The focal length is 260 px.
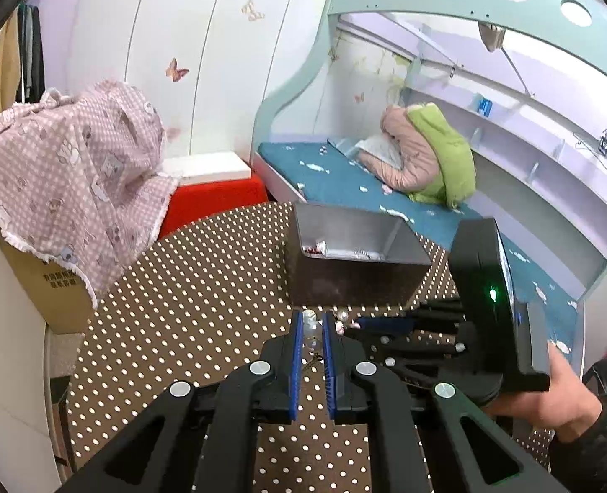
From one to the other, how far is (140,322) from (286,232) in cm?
21.8

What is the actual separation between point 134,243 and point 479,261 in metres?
0.955

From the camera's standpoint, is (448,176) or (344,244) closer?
(344,244)

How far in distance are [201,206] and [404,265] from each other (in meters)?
1.111

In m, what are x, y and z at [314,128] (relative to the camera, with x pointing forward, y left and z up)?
(1.582, -0.070, 0.783)

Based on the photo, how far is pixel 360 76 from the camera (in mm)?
1450

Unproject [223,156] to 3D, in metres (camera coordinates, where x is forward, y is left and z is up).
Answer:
(1.332, 0.447, 0.506)

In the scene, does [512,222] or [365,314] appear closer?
[365,314]

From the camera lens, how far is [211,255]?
11.13 inches

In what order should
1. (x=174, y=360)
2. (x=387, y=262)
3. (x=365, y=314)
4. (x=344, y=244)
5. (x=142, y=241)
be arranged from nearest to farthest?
(x=174, y=360)
(x=387, y=262)
(x=365, y=314)
(x=344, y=244)
(x=142, y=241)

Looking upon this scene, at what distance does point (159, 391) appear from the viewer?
6.00 inches

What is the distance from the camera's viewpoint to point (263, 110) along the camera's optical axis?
132.5 centimetres

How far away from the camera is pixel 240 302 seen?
242 mm

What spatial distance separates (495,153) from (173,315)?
1.784m

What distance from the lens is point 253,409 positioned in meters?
0.063

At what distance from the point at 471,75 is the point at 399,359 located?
1977 millimetres

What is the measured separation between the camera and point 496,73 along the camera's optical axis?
3.389 feet

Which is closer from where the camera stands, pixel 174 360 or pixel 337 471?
pixel 337 471

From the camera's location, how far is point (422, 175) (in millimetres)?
1204

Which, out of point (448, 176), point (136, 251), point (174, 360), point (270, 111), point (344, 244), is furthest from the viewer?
point (270, 111)

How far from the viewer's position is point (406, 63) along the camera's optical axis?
1502 millimetres

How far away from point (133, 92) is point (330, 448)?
4.037 ft

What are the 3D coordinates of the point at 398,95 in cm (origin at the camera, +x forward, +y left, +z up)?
(168.5, -73.7, 120.9)
